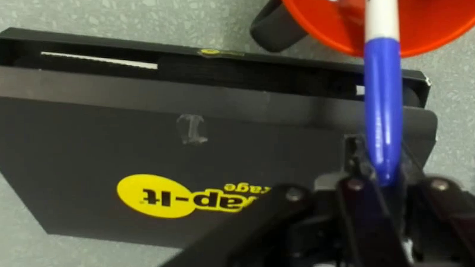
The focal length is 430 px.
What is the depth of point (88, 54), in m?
0.26
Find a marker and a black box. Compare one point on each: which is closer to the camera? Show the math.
Marker: pixel (382, 76), depth ≈ 15.4 cm
Black box: pixel (138, 134), depth ≈ 23.6 cm
Depths: 15.4 < 23.6
Closer: marker
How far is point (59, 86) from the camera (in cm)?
22.4
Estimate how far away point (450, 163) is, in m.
0.30
